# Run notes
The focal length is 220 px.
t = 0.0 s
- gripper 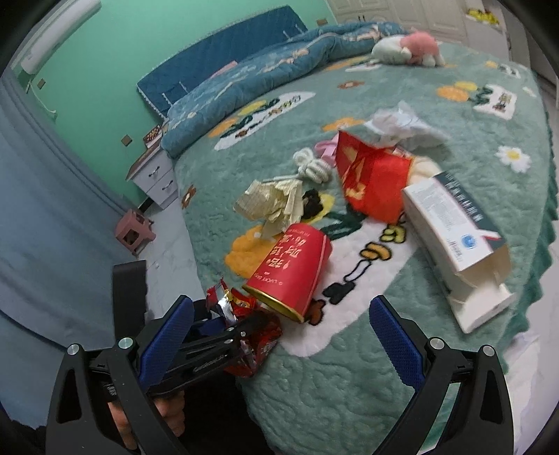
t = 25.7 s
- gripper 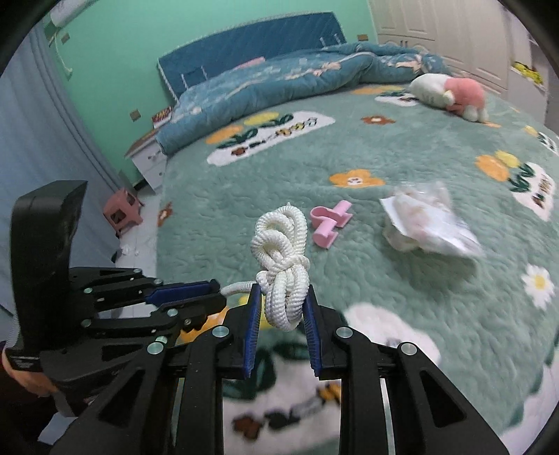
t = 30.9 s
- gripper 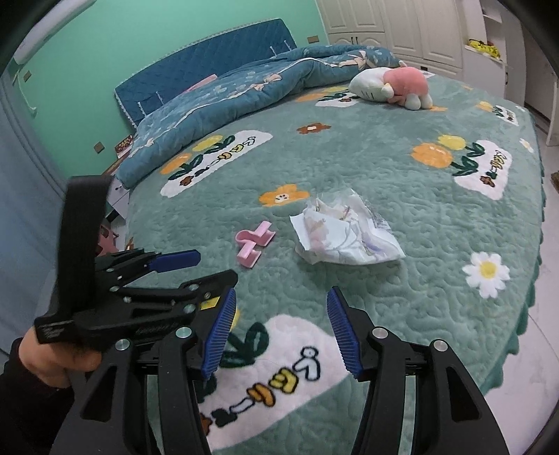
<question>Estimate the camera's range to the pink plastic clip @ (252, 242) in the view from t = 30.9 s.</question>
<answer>288 mm</answer>
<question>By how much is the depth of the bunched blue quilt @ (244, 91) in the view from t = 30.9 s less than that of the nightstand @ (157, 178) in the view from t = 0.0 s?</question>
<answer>786 mm</answer>
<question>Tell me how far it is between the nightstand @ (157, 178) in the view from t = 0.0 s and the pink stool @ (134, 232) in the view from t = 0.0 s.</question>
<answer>475 mm</answer>
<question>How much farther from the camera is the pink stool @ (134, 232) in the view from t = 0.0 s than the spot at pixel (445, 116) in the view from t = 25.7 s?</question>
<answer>1064 mm</answer>
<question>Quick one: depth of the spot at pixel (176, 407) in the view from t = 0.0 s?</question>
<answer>133 mm</answer>
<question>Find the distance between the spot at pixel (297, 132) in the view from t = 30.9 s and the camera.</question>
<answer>519 mm</answer>
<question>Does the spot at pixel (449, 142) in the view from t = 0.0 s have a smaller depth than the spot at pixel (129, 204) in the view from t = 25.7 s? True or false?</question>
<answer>True</answer>
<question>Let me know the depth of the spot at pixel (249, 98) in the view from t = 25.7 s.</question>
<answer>643 mm</answer>
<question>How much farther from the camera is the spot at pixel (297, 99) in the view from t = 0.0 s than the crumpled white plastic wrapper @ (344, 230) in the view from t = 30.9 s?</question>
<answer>359 mm</answer>
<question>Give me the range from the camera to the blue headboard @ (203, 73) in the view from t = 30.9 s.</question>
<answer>1392 mm</answer>
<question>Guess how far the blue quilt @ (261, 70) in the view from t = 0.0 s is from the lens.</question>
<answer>763 mm</answer>
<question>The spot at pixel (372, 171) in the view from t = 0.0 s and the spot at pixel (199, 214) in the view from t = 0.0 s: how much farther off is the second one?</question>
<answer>218 mm</answer>
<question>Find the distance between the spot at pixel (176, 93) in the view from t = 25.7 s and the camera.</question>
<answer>1345 mm</answer>
